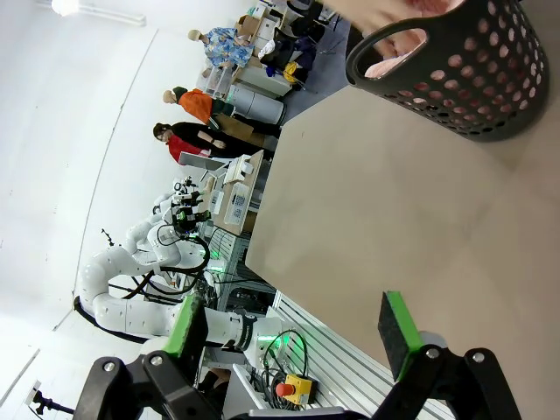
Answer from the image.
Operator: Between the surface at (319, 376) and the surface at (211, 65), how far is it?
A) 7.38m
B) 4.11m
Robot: B
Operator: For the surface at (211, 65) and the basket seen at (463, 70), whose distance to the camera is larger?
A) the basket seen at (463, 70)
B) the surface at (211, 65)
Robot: B
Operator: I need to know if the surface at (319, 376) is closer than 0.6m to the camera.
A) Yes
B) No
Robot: B
